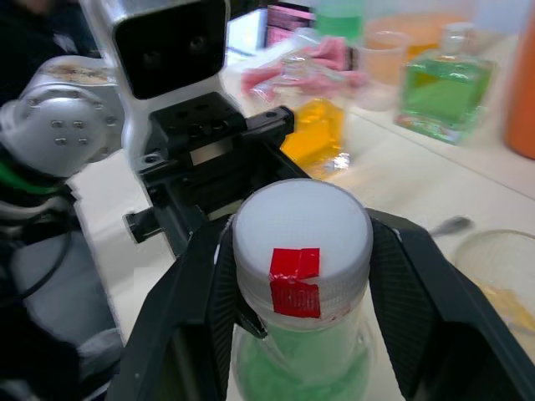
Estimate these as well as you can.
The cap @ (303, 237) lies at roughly 7.9 centimeters from the camera.
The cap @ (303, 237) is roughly 3.2 centimeters across.
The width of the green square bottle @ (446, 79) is 9.8 centimeters.
